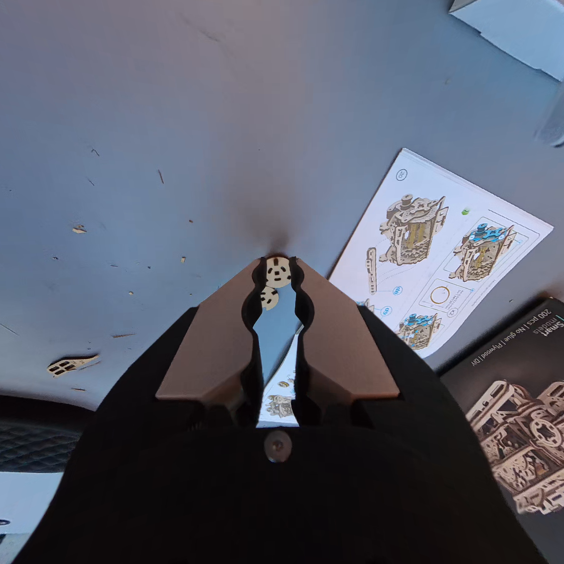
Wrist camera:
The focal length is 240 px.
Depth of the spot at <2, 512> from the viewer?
0.373 m, roughly.
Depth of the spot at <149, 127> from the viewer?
0.116 m, roughly.
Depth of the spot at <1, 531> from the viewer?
0.421 m, roughly.
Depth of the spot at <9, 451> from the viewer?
0.237 m, roughly.
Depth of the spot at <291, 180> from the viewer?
0.137 m, roughly.
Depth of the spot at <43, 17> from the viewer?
0.093 m, roughly.
